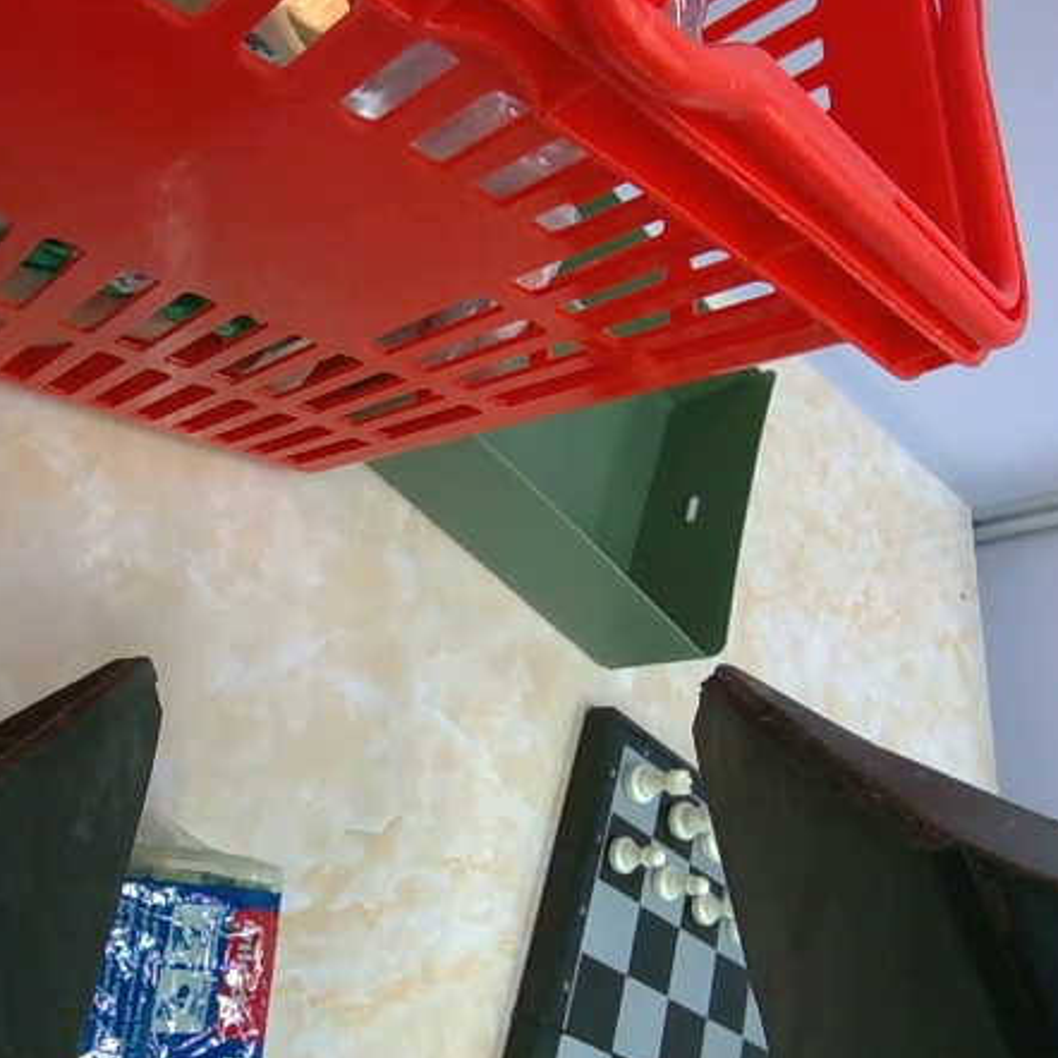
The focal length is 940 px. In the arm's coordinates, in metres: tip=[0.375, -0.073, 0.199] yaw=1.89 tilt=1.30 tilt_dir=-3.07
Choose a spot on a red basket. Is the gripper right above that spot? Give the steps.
Red basket: pixel (288, 305)
Where the gripper would land: (26, 783)
Gap right in the picture ≈ 0.004 m
Gap up in the picture ≈ 0.103 m
Picture right, in the arm's axes = (cos(yaw), sin(yaw)) = (cos(1.89), sin(1.89)) = (-0.314, 0.949)
Picture up, in the arm's axes = (-sin(yaw), cos(yaw)) = (-0.949, -0.314)
Move = gap right × picture right + gap up × picture up = 0.004 × (-0.314, 0.949) + 0.103 × (-0.949, -0.314) = (-0.099, -0.029) m
Goal = tip + move = (0.375, -0.073) + (-0.099, -0.029) = (0.276, -0.102) m
Length of the move = √((-0.099)² + (-0.029)²) = 0.103 m
Lined up (within 0.02 m)? 0.103 ≥ 0.02, so no
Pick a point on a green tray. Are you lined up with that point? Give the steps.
Green tray: pixel (606, 513)
Where the gripper would land: (26, 783)
Gap right in the picture ≈ 0.277 m
Gap up in the picture ≈ 0.159 m
Picture right, in the arm's axes = (cos(yaw), sin(yaw)) = (cos(1.89), sin(1.89)) = (-0.314, 0.949)
Picture up, in the arm's axes = (-sin(yaw), cos(yaw)) = (-0.949, -0.314)
Move = gap right × picture right + gap up × picture up = 0.277 × (-0.314, 0.949) + 0.159 × (-0.949, -0.314) = (-0.238, 0.213) m
Goal = tip + move = (0.375, -0.073) + (-0.238, 0.213) = (0.137, 0.140) m
Length of the move = √((-0.238)² + 0.213²) = 0.319 m
Lined up (within 0.02 m)? 0.319 ≥ 0.02, so no
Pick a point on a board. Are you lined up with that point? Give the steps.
Board: pixel (637, 1044)
Where the gripper would land: (26, 783)
Gap right in the picture ≈ 0.273 m
Gap up in the picture ≈ -0.093 m
Picture right, in the arm's axes = (cos(yaw), sin(yaw)) = (cos(1.89), sin(1.89)) = (-0.314, 0.949)
Picture up, in the arm's axes = (-sin(yaw), cos(yaw)) = (-0.949, -0.314)
Move = gap right × picture right + gap up × picture up = 0.273 × (-0.314, 0.949) + (-0.093) × (-0.949, -0.314) = (0.003, 0.288) m
Goal = tip + move = (0.375, -0.073) + (0.003, 0.288) = (0.378, 0.215) m
Length of the move = √(0.003² + 0.288²) = 0.288 m
Lined up (within 0.02 m)? 0.288 ≥ 0.02, so no
